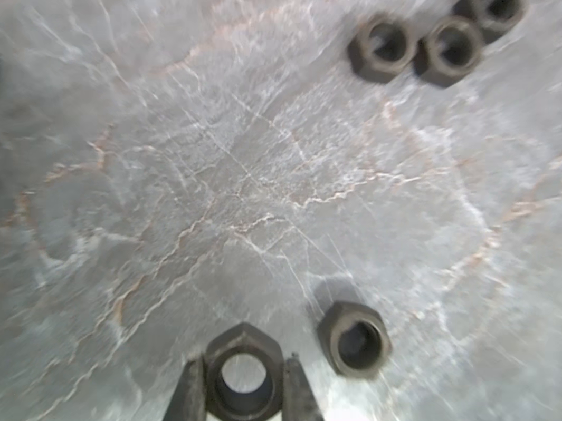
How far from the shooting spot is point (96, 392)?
0.119 m

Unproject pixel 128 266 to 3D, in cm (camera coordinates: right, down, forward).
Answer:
(-5.4, 1.8, 12.1)

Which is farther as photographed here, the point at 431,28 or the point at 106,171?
the point at 431,28

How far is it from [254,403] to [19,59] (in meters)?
0.132

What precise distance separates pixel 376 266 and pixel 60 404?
118 mm

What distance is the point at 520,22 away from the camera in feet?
0.490

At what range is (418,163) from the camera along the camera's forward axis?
14.1 centimetres

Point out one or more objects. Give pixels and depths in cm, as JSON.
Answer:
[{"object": "black hex nut", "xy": [243, 377], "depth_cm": 13.0}]

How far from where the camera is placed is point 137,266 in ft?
0.400

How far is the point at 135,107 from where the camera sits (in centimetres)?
12.2

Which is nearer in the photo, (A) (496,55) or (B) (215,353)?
(B) (215,353)

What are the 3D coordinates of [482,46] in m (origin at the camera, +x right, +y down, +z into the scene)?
(0.073, -0.057, 0.133)

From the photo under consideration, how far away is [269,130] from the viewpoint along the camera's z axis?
13.1cm

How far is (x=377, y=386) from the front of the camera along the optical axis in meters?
0.137

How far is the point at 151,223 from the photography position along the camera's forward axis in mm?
123

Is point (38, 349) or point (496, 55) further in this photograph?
point (496, 55)

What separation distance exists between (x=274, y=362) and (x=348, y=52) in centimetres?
10.6

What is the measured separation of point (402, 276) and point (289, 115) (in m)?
0.069
